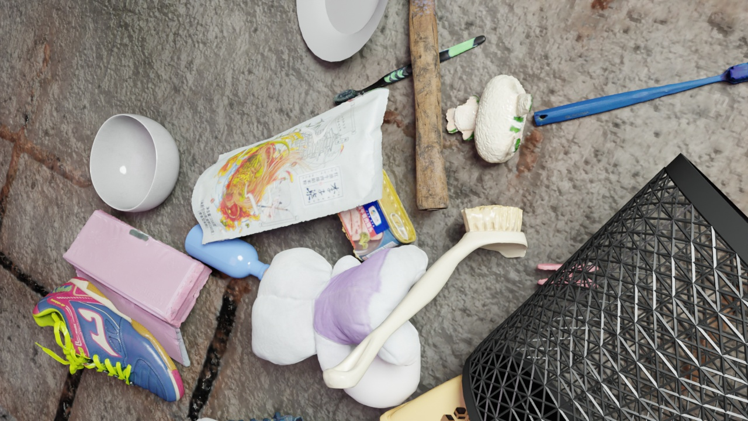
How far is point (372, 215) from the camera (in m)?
0.575
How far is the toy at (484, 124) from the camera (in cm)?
53.9
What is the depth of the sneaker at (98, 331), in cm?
74.9
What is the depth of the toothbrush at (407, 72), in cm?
59.9
